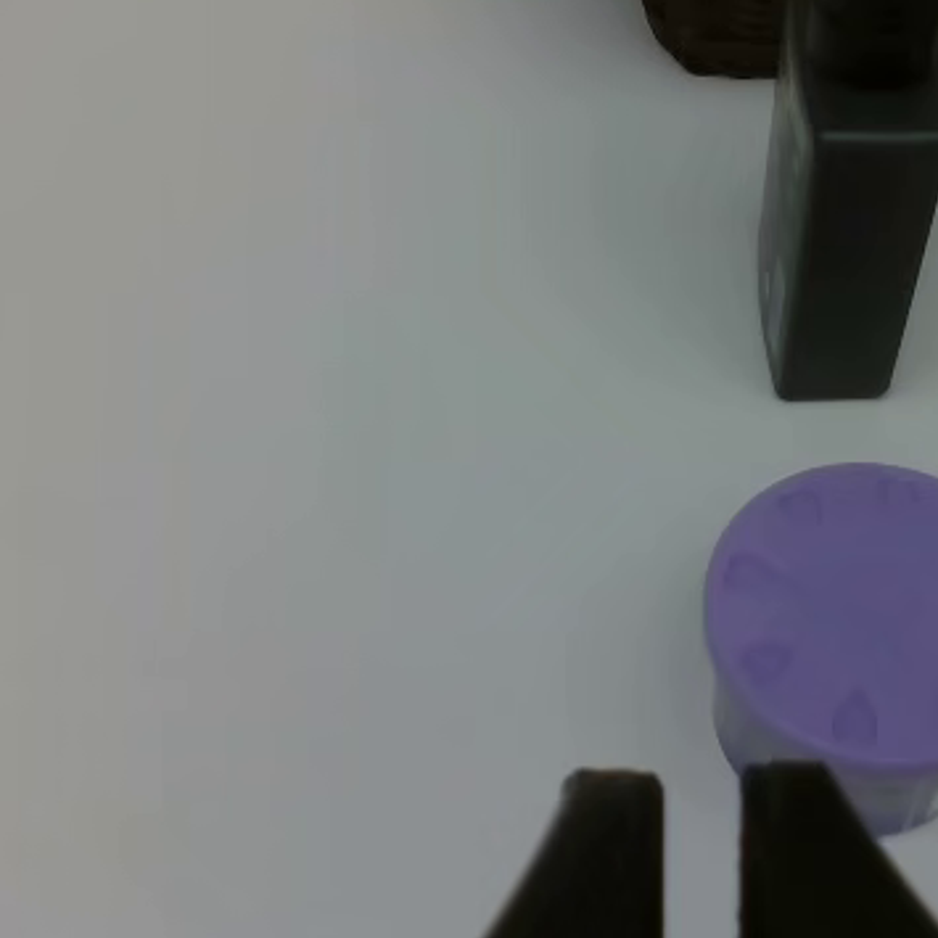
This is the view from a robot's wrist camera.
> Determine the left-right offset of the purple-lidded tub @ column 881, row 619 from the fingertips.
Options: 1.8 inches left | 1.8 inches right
1.8 inches right
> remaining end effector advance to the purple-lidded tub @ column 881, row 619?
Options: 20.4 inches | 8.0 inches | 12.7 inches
8.0 inches
